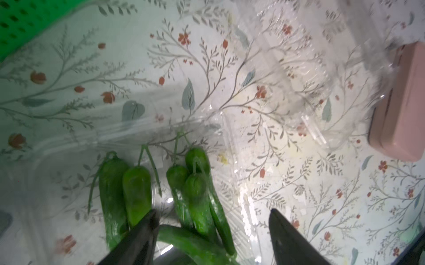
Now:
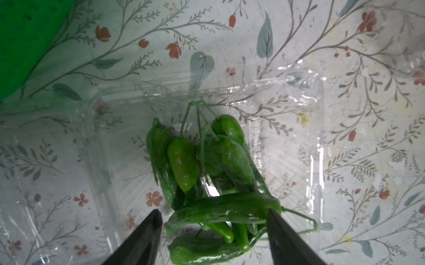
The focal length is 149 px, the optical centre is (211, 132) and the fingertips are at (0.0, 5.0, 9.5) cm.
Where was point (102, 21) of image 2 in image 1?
[40, 67]
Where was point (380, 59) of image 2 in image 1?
[273, 117]
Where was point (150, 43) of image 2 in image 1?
[85, 90]
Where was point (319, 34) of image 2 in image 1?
[229, 96]
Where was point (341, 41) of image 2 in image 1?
[245, 102]
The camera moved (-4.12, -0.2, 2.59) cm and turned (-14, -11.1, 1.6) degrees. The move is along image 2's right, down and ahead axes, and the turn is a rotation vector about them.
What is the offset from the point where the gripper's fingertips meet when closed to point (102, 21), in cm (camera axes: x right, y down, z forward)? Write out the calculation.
Match in image 1: (40, 67)
Lens distortion: small
With the camera's turn undone = (40, 67) rotated by (14, 11.1, -1.6) degrees = (77, 40)
Parallax in x = 77 − 102 = -25 px
Pixels from centre = 77 − 211 = -134 px
Depth = (focal length × move right − pixels from centre × move ahead) ÷ parallax = (149 × (-4.12) − (-134) × 2.59) ÷ (-25) = (-613.88 − (-347.06)) ÷ (-25) = -266.82 ÷ (-25) = 10.7 cm
Right of the camera ≈ -7.9 cm
Down from the camera ≈ -7.5 cm
From the fingertips = (right, down, depth) − fingertips = (-7.9, -7.5, 10.7) − (0.0, 5.0, 9.5) = (-7.9, -12.5, 1.2) cm
Between the fingers? no
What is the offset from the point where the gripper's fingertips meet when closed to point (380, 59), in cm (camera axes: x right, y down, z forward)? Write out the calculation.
Match in image 1: (273, 117)
Lens distortion: small
With the camera's turn undone = (273, 117) rotated by (14, 11.1, -1.6) degrees = (315, 72)
Parallax in x = 315 − 380 = -65 px
Pixels from centre = 315 − 211 = 104 px
Depth = (focal length × move right − pixels from centre × move ahead) ÷ parallax = (149 × (-4.12) − 104 × 2.59) ÷ (-65) = (-613.88 − 269.36) ÷ (-65) = -883.24 ÷ (-65) = 13.6 cm
Right of the camera ≈ 15.4 cm
Down from the camera ≈ -6.2 cm
From the fingertips = (right, down, depth) − fingertips = (15.4, -6.2, 13.6) − (0.0, 5.0, 9.5) = (15.4, -11.2, 4.1) cm
Between the fingers? no
